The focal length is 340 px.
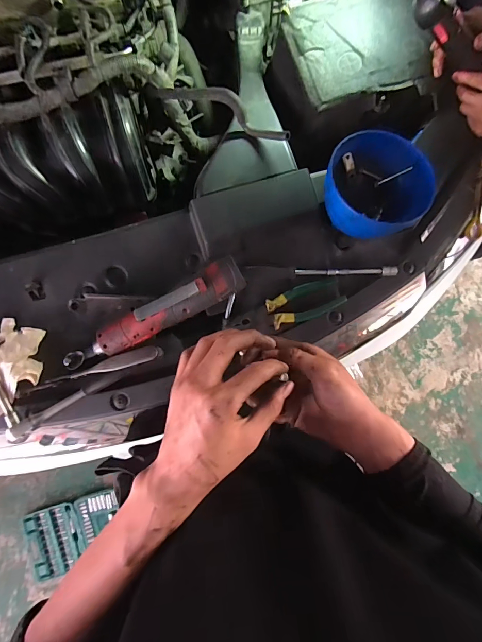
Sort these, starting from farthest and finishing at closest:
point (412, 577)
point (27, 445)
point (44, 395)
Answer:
point (27, 445) → point (44, 395) → point (412, 577)

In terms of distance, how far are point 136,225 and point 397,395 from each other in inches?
51.44

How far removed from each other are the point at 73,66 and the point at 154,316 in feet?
1.320

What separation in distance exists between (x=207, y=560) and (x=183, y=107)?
0.650 metres

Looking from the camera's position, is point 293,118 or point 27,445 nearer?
point 293,118

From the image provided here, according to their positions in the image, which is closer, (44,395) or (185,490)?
(185,490)

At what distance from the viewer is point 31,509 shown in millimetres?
1234

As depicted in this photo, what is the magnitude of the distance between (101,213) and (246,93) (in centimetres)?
32.8

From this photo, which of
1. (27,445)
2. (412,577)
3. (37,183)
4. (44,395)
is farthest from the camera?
(27,445)

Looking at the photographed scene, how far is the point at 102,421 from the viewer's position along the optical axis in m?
1.255

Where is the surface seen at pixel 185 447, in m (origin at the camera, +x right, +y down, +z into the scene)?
(-0.041, 0.093, 0.249)

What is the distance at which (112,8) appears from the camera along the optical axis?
56.4 centimetres

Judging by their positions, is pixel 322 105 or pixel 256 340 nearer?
pixel 256 340

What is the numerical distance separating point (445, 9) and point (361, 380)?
3.939ft

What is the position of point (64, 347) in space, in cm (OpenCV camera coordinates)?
(-27.2, 4.1, 52.1)

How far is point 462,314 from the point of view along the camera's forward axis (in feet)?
4.964

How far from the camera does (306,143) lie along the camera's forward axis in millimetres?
567

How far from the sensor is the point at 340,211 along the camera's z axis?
0.458 meters

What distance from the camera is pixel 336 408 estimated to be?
0.286 metres

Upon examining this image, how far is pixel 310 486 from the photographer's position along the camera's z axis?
303 millimetres

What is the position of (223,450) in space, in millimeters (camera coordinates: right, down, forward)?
(-13, 95, 248)

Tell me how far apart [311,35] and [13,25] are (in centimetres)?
48.6

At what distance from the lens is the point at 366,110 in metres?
0.537
